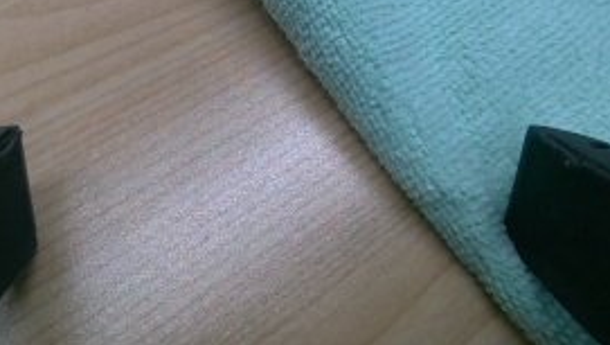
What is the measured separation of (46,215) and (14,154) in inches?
0.92

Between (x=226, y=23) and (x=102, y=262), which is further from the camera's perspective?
(x=226, y=23)

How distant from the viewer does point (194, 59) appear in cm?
10.9

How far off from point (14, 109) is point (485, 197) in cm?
9.7

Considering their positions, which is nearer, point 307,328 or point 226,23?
point 307,328

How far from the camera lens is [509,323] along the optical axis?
0.321ft

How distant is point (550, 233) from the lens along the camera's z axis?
84 millimetres

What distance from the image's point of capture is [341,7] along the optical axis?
97 millimetres

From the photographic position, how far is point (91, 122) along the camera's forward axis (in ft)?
0.328

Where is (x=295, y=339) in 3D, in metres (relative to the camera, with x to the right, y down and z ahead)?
(-0.002, 0.031, 0.092)

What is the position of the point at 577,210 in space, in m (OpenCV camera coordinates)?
(0.040, 0.006, 0.079)

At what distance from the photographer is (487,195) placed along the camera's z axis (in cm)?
9.4

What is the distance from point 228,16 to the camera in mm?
115

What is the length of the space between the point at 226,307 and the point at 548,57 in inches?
3.29

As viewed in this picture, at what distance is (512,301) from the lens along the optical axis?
9.0 centimetres

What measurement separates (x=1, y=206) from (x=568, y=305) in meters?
0.089

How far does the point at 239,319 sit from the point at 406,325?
0.031 meters

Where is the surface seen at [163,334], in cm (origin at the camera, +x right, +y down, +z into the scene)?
(-2.6, 3.0, 8.8)

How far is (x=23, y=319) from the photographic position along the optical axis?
0.278 feet

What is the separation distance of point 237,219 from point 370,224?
0.088ft
